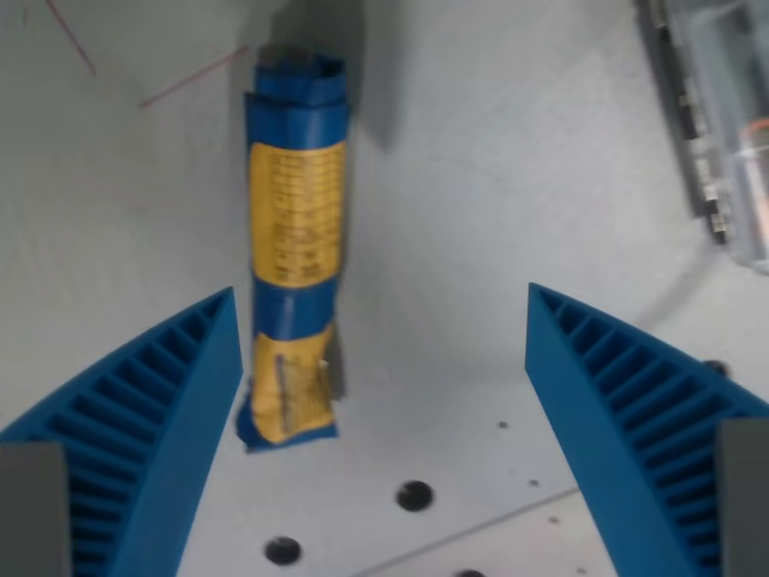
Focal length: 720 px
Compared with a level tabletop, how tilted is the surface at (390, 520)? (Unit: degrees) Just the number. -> 0
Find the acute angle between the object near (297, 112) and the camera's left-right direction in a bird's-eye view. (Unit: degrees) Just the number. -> 86
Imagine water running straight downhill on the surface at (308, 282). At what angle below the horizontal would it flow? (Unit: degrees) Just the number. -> 24
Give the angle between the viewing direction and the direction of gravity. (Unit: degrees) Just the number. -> 25
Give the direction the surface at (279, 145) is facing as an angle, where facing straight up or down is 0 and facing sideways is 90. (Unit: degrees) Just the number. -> 32
